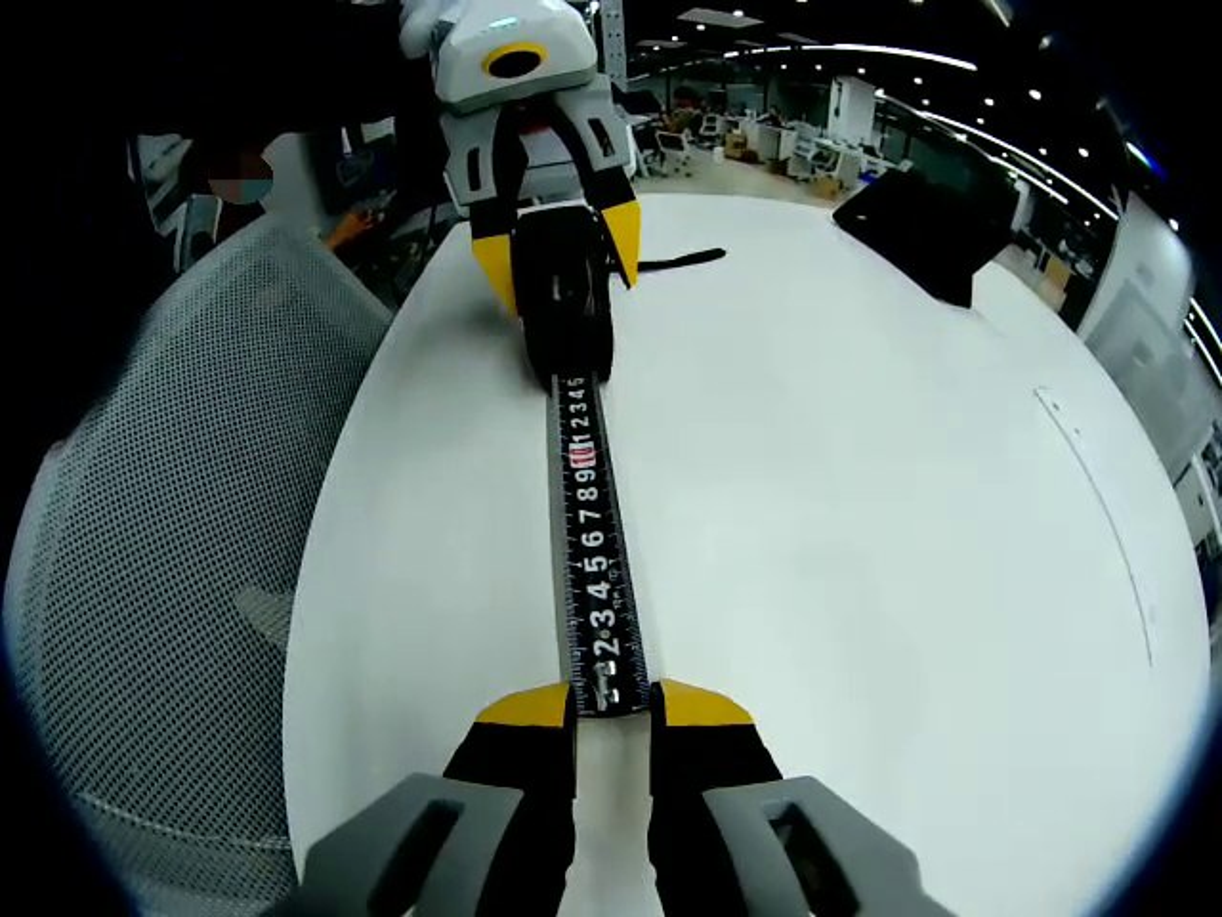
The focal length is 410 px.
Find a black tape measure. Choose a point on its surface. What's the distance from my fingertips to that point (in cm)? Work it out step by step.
Where the fingertips would meet: at (626, 668), depth ≈ 12.5 cm
Black tape measure: at (608, 677), depth ≈ 11.6 cm
Forward = object depth - fingertip depth = 11.6 - 12.5 = -0.9 cm
Right of the fingertips ≈ -0.6 cm
Down from the fingertips ≈ -0.2 cm
Total distance = √(forward² + right² + down²) = √((-0.9)² + (-0.6)² + (-0.2)²) = 1.1 cm
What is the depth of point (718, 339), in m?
0.233
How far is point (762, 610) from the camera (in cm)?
14.0
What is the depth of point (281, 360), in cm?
20.8
